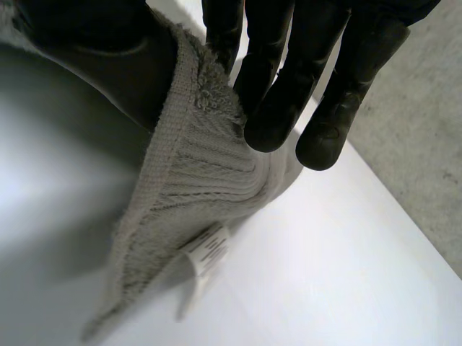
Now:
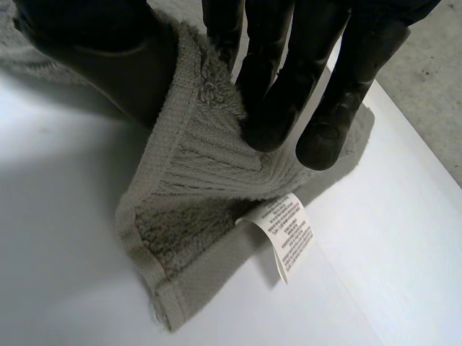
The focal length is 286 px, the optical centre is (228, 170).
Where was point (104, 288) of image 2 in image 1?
out of view
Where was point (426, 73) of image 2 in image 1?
[368, 108]
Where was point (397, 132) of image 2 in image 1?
[342, 166]
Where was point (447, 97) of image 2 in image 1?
[388, 130]
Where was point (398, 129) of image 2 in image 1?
[344, 162]
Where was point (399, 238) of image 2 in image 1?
[331, 279]
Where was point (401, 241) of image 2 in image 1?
[333, 281]
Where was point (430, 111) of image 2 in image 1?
[375, 142]
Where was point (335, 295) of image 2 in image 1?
out of view
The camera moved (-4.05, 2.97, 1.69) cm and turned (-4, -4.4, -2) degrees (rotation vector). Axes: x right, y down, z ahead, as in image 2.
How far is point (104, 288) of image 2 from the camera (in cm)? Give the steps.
Match in image 1: out of view, so can't triangulate
Depth ~ 10.7 cm
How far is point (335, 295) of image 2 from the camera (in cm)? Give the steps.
Match in image 1: out of view, so can't triangulate
Depth ~ 17.4 cm
